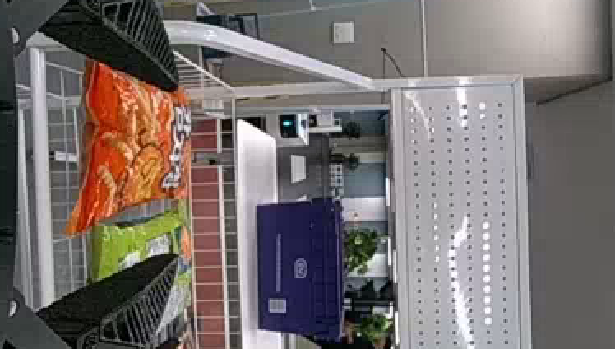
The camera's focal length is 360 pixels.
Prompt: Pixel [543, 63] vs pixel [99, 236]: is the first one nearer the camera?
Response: no

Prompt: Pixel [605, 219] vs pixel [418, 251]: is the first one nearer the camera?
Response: no

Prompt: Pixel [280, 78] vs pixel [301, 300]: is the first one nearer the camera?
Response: no

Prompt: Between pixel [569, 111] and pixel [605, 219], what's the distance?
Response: 0.77 metres

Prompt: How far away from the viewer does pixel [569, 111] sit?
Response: 2.35 metres

